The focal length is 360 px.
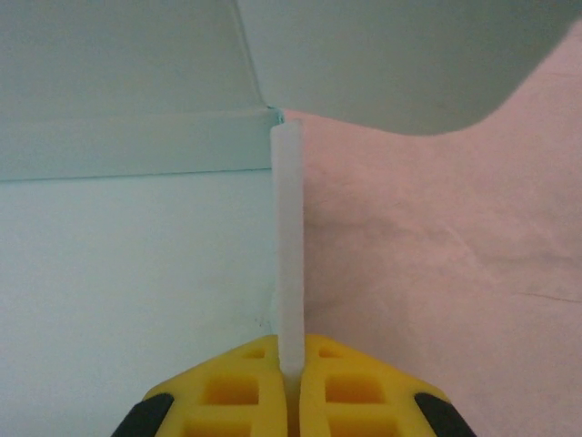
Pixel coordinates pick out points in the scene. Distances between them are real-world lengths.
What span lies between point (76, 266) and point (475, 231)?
14.1 centimetres

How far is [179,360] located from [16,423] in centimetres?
6.7

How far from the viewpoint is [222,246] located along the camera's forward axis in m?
0.12

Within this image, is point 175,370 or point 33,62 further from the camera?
point 175,370

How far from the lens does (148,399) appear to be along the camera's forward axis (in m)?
0.06

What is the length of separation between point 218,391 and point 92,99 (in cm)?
6.6

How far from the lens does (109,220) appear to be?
12.6 cm

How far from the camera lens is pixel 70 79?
0.224 feet

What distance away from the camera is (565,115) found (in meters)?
0.12

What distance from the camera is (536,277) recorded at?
4.71 inches

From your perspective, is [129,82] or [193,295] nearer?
[129,82]

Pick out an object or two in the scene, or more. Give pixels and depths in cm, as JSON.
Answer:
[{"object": "paper box", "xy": [136, 273], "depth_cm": 12.3}]

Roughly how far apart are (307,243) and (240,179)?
0.03 meters

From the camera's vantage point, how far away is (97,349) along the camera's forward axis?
0.405 ft

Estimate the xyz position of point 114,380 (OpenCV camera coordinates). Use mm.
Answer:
(-60, 56, 123)

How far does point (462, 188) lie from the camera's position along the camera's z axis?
0.407 feet

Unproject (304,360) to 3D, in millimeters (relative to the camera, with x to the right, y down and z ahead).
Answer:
(4, 29, 74)

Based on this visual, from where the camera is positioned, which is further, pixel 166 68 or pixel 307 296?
pixel 307 296
